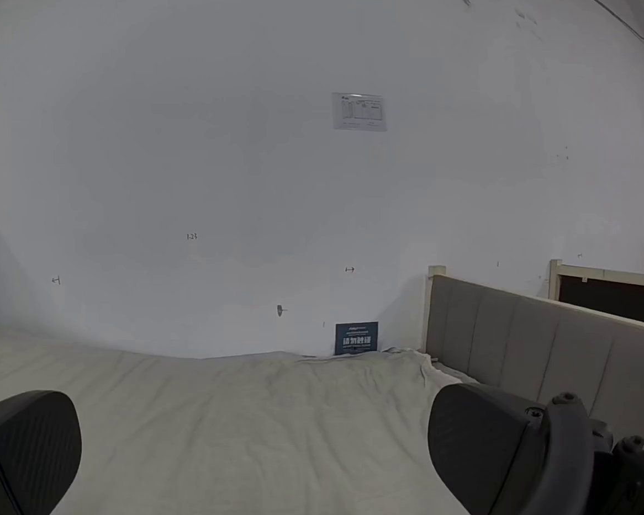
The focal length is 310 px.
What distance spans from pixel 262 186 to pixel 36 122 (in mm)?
1154

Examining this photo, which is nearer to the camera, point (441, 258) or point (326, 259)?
point (326, 259)

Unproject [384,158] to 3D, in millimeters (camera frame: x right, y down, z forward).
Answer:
(268, -399, 1243)

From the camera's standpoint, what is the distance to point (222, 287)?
115.9 centimetres

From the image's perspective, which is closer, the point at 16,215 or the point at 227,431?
the point at 227,431

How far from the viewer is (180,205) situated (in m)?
1.11

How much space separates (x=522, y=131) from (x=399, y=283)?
1060 mm

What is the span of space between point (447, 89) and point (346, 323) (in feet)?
3.79

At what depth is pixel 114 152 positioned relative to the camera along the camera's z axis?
1034mm

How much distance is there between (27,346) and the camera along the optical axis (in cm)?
83.7

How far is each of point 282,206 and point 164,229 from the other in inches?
18.62

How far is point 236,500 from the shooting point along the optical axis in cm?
43.6

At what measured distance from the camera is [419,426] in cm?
68.0

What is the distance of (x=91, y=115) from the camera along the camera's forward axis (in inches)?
39.14

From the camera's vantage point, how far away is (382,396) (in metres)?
0.85

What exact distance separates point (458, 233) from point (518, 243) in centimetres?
39.1

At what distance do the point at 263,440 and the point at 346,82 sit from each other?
1.30 metres

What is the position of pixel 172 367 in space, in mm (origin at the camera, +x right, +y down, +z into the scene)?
(-501, 395, 962)

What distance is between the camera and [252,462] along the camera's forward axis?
21.52 inches

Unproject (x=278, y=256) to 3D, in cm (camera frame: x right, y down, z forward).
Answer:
(-16.7, -0.2, 119.1)
